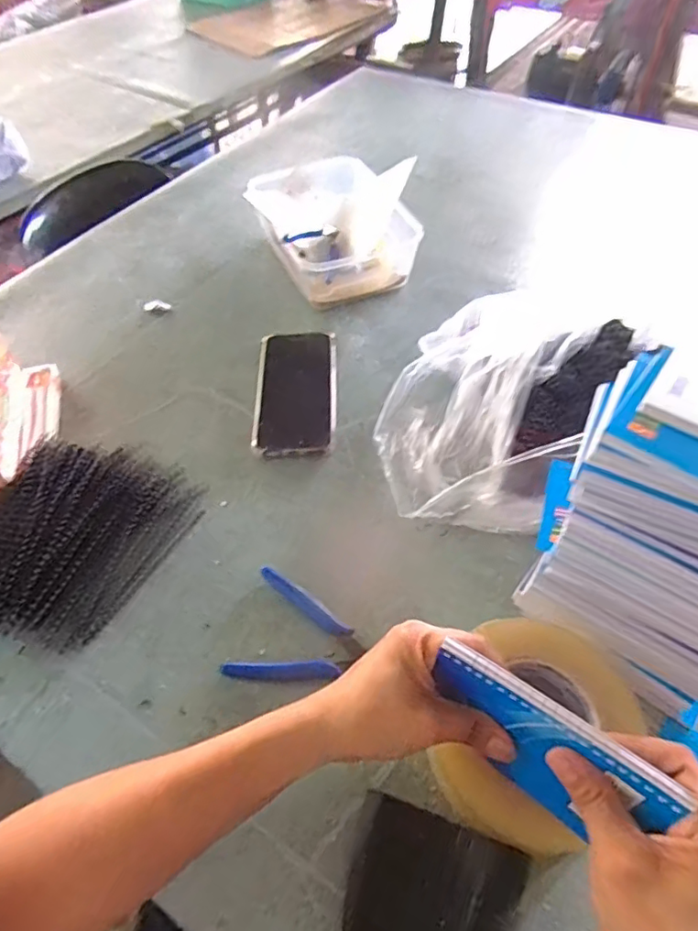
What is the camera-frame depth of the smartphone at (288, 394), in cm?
58.5
